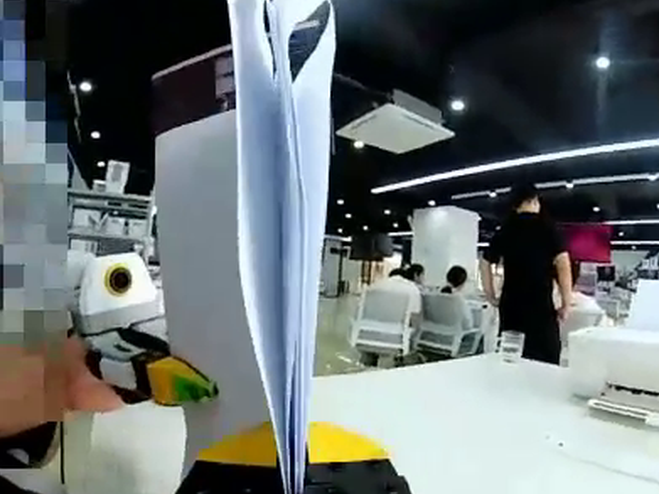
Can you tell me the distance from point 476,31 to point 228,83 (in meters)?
2.378

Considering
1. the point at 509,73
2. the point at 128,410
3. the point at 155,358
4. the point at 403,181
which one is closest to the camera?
the point at 155,358

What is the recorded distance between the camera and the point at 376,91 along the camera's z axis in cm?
305.2

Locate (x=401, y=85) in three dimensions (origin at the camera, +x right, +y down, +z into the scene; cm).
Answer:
(72.9, -156.5, 314.9)

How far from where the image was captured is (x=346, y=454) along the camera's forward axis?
8.8 centimetres

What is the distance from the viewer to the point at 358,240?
17.143 ft

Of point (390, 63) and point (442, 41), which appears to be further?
point (390, 63)

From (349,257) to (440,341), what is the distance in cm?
248.4

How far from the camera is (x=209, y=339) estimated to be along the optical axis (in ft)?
0.648

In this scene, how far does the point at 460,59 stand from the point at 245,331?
321.5 cm

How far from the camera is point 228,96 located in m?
0.864

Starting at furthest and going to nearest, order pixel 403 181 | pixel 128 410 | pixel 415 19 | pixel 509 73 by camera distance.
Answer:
pixel 403 181
pixel 509 73
pixel 415 19
pixel 128 410

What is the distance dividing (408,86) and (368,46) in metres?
0.681

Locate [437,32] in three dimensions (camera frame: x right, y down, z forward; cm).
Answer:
(90.0, -170.6, 237.6)

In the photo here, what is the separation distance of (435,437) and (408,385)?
0.888 ft

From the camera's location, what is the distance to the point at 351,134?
360.2cm

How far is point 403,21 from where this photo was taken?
2.310 m

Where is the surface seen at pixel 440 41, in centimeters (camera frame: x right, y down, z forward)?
(94.8, -168.1, 246.2)

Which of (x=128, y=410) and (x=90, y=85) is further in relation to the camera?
(x=90, y=85)

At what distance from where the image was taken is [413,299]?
9.490ft

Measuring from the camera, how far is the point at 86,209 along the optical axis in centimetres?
409.5

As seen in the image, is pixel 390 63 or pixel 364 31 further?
pixel 390 63

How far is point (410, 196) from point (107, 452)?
568.5cm
